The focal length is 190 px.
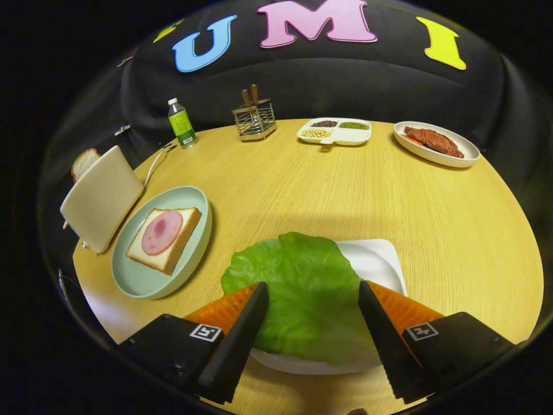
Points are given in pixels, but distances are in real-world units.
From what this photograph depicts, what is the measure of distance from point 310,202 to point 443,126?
0.607 m

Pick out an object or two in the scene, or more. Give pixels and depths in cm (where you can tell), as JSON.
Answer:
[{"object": "green plate", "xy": [142, 279]}, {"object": "table", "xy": [312, 190], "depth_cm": 25.9}, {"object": "white tray", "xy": [378, 261], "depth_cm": 14.5}, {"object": "ham-topped bread", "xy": [163, 239], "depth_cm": 21.9}]

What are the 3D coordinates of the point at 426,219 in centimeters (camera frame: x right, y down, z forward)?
(17.5, 1.5, 17.1)

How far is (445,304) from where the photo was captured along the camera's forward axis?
92mm

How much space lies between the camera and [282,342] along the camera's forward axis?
0.327 ft

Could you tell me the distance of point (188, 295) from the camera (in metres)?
0.169

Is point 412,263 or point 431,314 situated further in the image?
point 412,263

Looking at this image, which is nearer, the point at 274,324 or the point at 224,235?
the point at 274,324

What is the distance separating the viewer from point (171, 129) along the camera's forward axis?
814 mm

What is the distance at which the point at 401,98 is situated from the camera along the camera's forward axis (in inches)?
15.38

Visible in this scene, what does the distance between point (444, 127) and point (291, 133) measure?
20.65 inches

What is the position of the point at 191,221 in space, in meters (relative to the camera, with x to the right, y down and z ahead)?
(-0.120, 0.021, 0.244)

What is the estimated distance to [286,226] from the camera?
215mm

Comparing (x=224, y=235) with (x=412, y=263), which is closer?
(x=412, y=263)

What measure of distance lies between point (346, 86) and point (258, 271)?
23.65 inches

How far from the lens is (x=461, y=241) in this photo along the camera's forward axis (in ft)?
0.433

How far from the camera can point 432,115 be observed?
14.93 inches

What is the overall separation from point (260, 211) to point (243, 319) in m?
0.170
